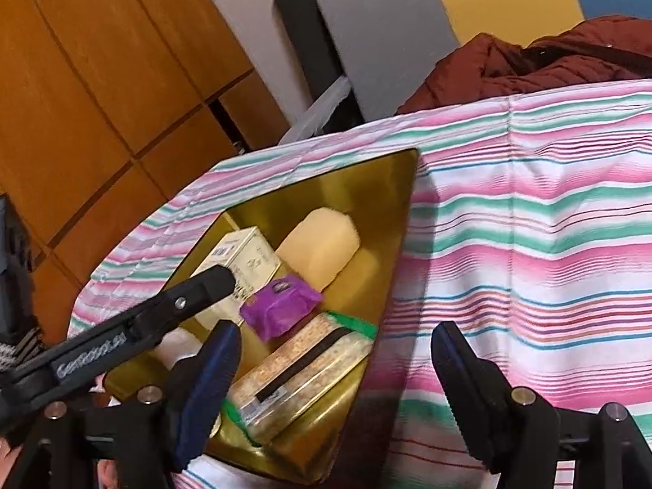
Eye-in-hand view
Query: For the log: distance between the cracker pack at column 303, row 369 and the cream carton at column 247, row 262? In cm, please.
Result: about 15.4 cm
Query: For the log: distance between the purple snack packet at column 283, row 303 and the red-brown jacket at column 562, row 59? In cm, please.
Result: about 56.7 cm
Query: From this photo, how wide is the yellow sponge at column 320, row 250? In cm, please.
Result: about 6.9 cm
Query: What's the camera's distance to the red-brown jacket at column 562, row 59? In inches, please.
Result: about 17.0 in
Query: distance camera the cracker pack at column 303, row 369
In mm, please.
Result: about 205 mm
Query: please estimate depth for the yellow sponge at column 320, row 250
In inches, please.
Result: about 11.6 in
